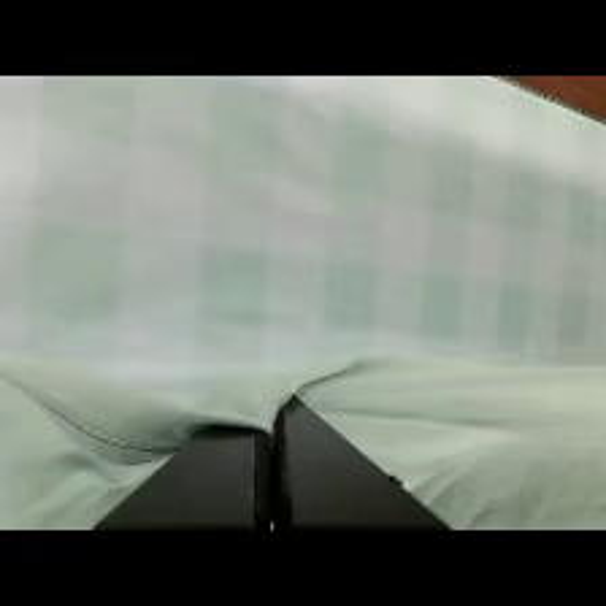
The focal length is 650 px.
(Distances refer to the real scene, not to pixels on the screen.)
The Euclidean distance from the point at <404, 182> to the point at <453, 98> measures seven centimetres.
In camera coordinates, the point at <271, 155> has a depth of thirty-three centimetres.
The point at <252, 150> has a depth from the camera of thirty-three centimetres.
The point at <404, 171> has a depth from the camera of thirty-nine centimetres.
The depth of the point at <528, 188> is forty-five centimetres.
The point at <271, 155> and the point at <404, 171> are nine centimetres apart.
In this image, the point at <404, 182> is behind the point at <22, 309> by roughly twelve centimetres.
The real-world distance between the point at <252, 150> and the point at <528, 188> is approximately twenty-three centimetres.
